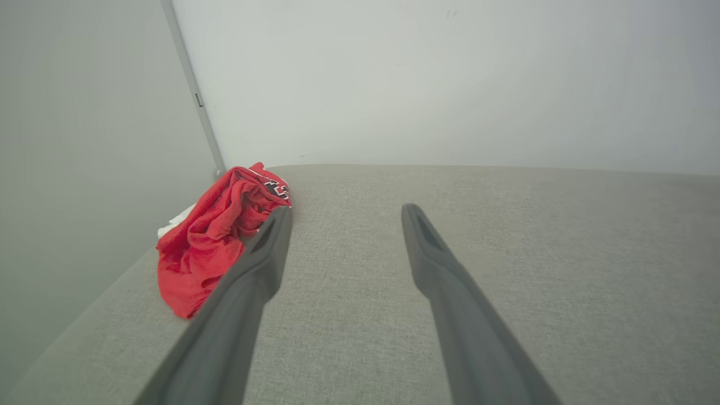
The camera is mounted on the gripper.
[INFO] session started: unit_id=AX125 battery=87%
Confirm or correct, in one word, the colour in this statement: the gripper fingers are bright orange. Grey
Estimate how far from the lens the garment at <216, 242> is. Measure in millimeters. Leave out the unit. 282
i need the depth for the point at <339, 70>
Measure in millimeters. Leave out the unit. 642
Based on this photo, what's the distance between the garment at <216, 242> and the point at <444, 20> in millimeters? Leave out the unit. 584
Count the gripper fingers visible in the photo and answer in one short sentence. There are two gripper fingers.
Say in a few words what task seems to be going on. Picking up or folding a cloth
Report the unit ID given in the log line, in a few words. AX125
